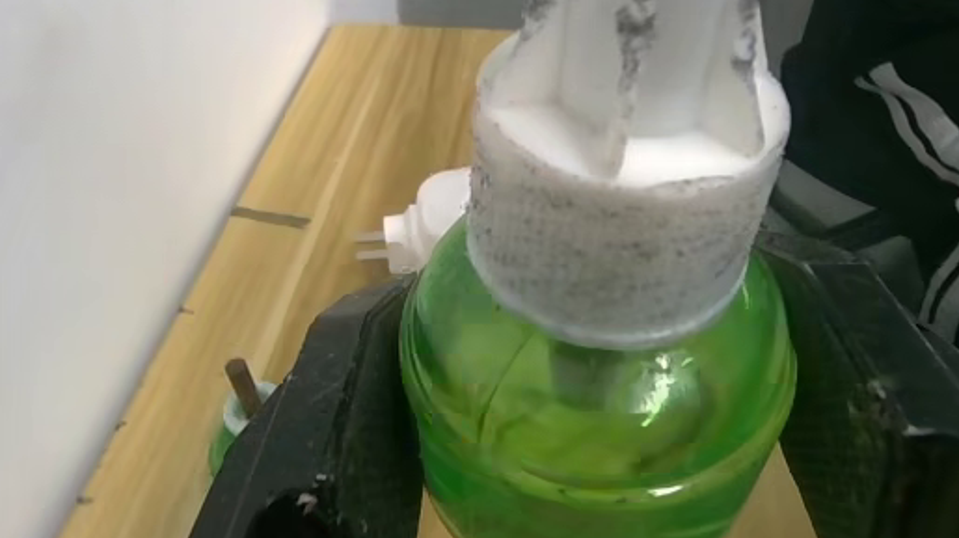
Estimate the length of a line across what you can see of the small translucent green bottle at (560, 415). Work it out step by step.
Physical size ~ 3.6 cm
Edge pixels: (411, 398), (775, 440)
Size in the image = sqrt((775 - 411)**2 + (440 - 398)**2) = 366 px
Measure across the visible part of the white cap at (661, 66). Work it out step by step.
Physical size ~ 2.4 cm
Edge pixels: (490, 58), (767, 71)
Size in the image = sqrt((767 - 490)**2 + (71 - 58)**2) = 277 px
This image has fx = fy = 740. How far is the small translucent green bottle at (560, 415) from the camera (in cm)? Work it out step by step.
Distance = focal length * physical size / size in the image = 740 * 3.6 / 366 = 7.3 cm
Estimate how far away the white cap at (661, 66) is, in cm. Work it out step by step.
Distance = focal length * physical size / size in the image = 740 * 2.4 / 277 = 6.4 cm
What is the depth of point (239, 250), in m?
0.360
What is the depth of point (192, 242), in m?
0.388
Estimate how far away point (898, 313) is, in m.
0.070
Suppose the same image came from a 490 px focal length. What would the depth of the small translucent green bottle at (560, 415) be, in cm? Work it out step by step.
Distance = focal length * physical size / size in the image = 490 * 3.6 / 366 = 4.8 cm
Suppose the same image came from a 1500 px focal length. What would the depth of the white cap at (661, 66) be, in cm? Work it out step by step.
Distance = focal length * physical size / size in the image = 1500 * 2.4 / 277 = 13.0 cm
